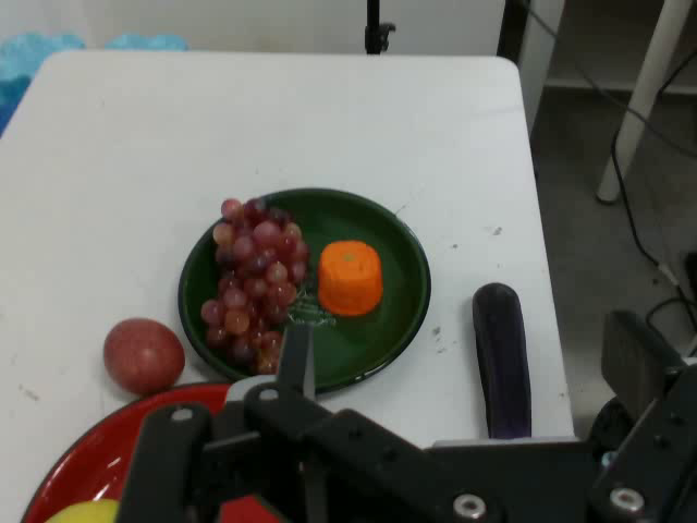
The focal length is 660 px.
Prompt: Tell me the distance between the camera and the surface at 3,68.
1: 96.0 centimetres
2: 46.9 centimetres
3: 22.9 centimetres
Response: 1

Prompt: Estimate the camera's range to the surface at 16,476.
1: 81.6 centimetres
2: 51.0 centimetres
Response: 2

Prompt: Which is closer to the camera if you compare the surface at 456,155 and the surface at 509,404?
1: the surface at 509,404
2: the surface at 456,155
Response: 1

Prompt: The surface at 624,69 is further than the surface at 199,390 by how much?
1: 72.9 centimetres
2: 116.9 centimetres
Response: 2

Prompt: I want to know how far the surface at 657,318 is from the camera.
1: 80.7 centimetres
2: 49.8 centimetres
3: 130.9 centimetres
4: 212.3 centimetres
Response: 3

